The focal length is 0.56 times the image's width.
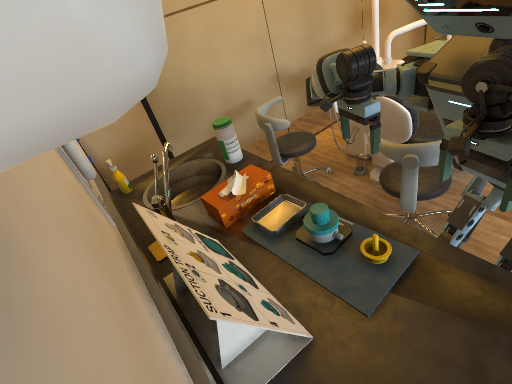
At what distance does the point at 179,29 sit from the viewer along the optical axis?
206.8 cm

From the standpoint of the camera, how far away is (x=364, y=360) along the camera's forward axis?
0.554 m

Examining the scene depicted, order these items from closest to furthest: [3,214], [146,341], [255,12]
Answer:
[3,214]
[146,341]
[255,12]

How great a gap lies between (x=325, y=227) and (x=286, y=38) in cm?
234.6

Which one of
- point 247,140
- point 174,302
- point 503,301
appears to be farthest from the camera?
point 247,140

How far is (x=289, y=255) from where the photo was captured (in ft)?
2.602

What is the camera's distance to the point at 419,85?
912mm

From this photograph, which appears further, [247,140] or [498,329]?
[247,140]

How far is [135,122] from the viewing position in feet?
6.904

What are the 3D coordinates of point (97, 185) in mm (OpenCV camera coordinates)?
(-597, -24, 1100)

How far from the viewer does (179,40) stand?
209.4 centimetres

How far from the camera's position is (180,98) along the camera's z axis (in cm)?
224.6

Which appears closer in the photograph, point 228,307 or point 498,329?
point 228,307

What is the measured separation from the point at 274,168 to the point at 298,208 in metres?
0.298

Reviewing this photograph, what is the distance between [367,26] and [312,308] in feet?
10.988

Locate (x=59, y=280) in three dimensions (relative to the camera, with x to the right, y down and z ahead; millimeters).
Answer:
(-132, 60, 197)

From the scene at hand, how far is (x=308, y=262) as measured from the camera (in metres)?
0.758

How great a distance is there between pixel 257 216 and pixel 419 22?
2358 mm

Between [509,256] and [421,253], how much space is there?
19.52 inches

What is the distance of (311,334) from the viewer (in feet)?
2.026

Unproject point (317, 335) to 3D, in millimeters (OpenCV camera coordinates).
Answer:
(129, 301, 613)

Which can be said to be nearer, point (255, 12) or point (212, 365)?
point (212, 365)

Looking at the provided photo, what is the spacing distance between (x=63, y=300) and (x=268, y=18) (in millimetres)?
2715
